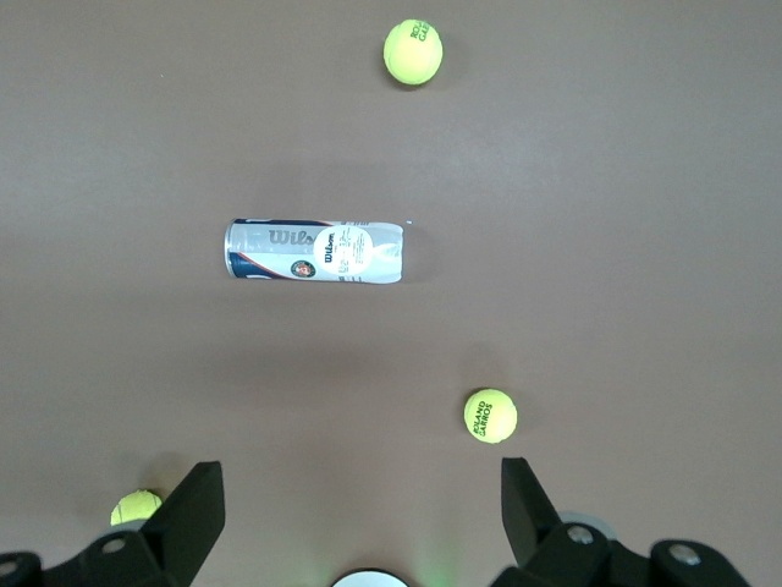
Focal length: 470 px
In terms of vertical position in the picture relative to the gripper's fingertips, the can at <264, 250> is further up.
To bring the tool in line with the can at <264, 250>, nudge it left.
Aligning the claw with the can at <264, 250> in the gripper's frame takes 13.9 centimeters left and 6.7 centimeters up.
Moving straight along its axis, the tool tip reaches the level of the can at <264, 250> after 40.8 centimeters.
